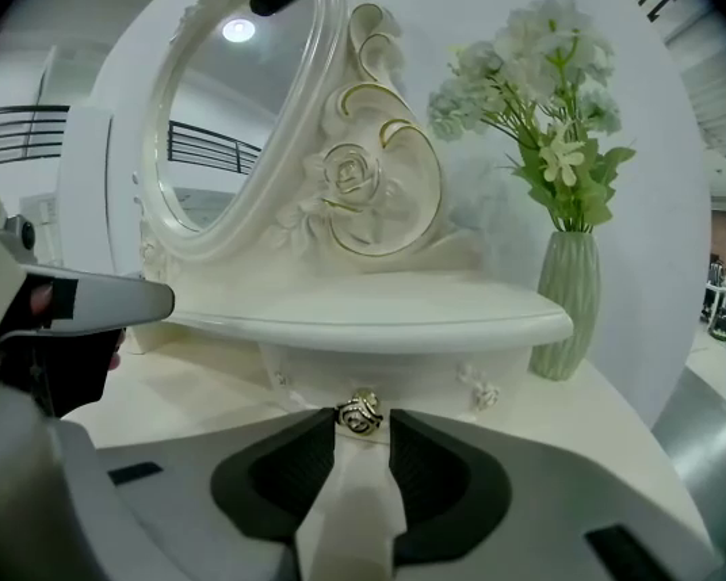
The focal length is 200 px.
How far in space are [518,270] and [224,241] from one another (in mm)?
379

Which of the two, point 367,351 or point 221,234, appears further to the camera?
point 221,234

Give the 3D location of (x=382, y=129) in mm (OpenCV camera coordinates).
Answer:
(19, -156, 171)

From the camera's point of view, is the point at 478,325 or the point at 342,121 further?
the point at 342,121

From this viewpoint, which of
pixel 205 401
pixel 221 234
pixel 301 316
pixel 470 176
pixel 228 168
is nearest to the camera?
pixel 301 316

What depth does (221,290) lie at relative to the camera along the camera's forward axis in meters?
0.285

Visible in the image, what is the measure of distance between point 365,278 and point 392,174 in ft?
0.338

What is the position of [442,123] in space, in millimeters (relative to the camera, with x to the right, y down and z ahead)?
(49, -104, 104)

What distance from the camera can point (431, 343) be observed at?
6.5 cm

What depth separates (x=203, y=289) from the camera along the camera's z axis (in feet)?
0.988

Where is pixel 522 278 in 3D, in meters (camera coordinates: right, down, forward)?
(0.190, -0.017, 0.209)

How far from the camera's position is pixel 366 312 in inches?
3.46

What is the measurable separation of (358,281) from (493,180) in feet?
0.651

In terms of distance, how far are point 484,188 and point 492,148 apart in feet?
0.171

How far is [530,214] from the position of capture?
195mm

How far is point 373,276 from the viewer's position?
193 mm

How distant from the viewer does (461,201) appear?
0.713 ft

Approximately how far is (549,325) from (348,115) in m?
0.237

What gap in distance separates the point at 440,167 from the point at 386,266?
104 millimetres

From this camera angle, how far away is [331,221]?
204 millimetres

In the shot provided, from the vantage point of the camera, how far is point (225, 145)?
3323mm

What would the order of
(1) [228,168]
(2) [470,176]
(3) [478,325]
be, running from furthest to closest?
(1) [228,168] → (2) [470,176] → (3) [478,325]

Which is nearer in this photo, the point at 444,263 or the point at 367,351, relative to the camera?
the point at 367,351
